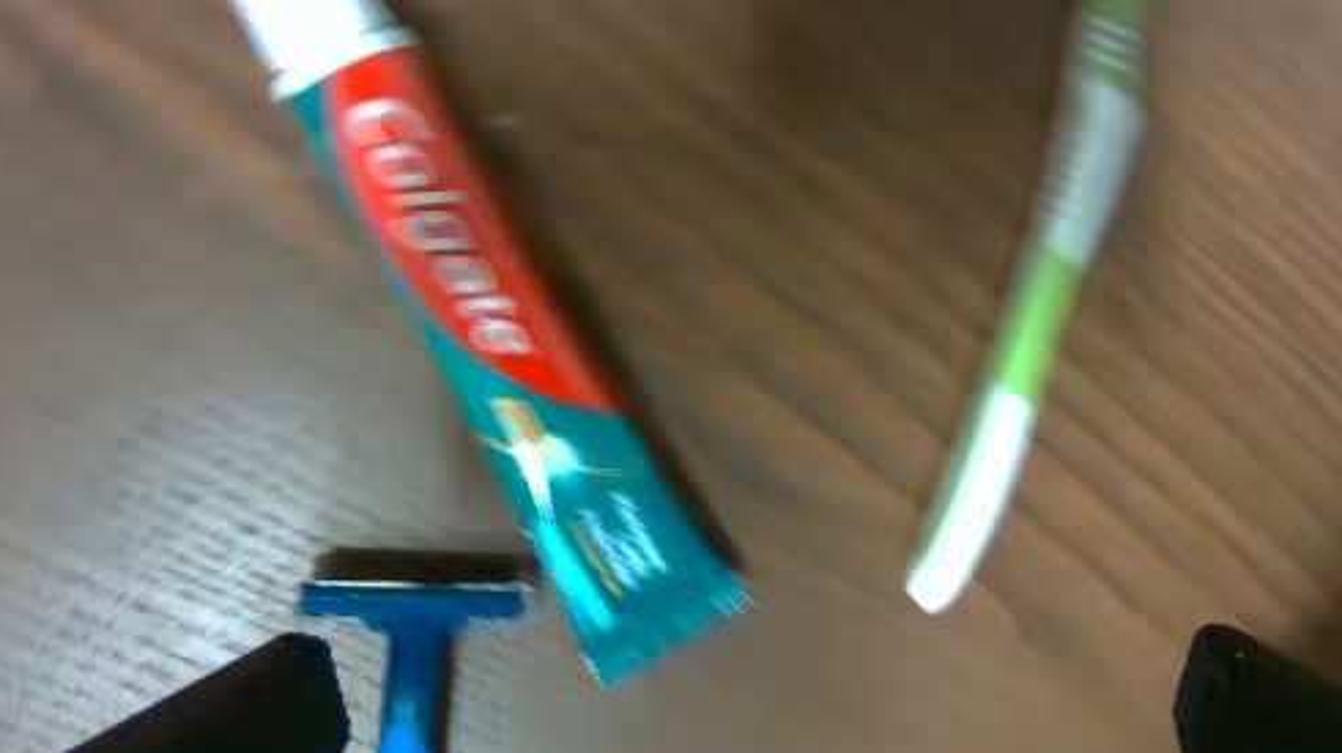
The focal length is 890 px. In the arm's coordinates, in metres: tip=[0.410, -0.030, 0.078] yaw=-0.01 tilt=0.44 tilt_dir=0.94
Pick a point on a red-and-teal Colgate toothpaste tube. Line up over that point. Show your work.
Red-and-teal Colgate toothpaste tube: at (650, 584)
Going straight down, the gripper lands at: (627, 498)
Offset right in the image ~ 0.005 m
Offset up in the image ~ -0.018 m
Image right, in the arm's axes = (cos(yaw), sin(yaw)) = (cos(-0.01), sin(-0.01)) = (1.000, -0.010)
Image up, in the arm's axes = (-sin(yaw), cos(yaw)) = (0.010, 1.000)
Move = offset right * image right + offset up * image up = 0.005 * (1.000, -0.010) + (-0.018) * (0.010, 1.000) = (0.005, -0.018) m
Target = tip + move = (0.410, -0.030) + (0.005, -0.018) = (0.415, -0.048) m
Distance to move = sqrt(0.005**2 + (-0.018)**2) = 0.019 m
Lined up before the move (within 0.02 m)? 0.019 < 0.02, so yes
